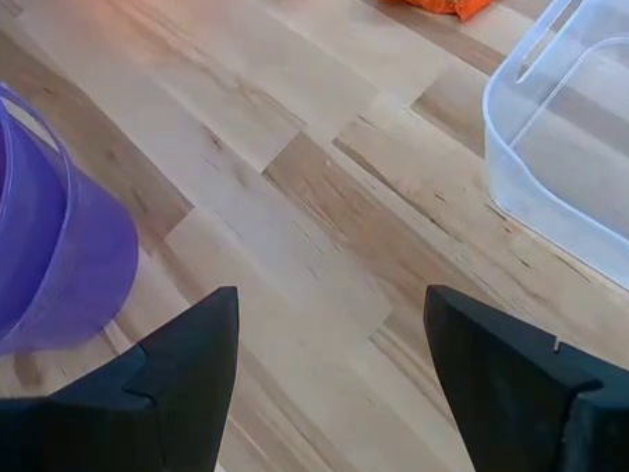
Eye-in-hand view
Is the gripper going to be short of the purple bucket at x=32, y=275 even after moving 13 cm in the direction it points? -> no
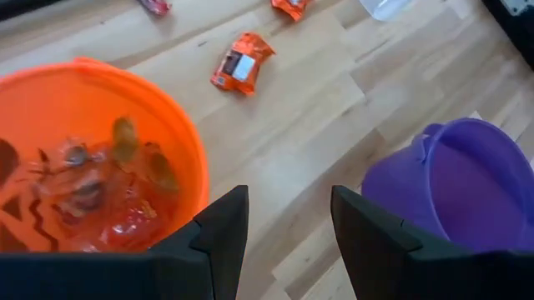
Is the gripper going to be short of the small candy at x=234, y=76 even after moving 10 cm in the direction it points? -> yes
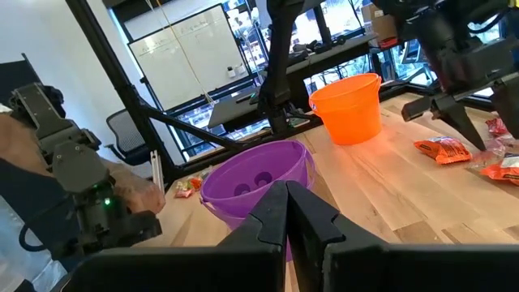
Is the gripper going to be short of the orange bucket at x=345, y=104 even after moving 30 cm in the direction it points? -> yes
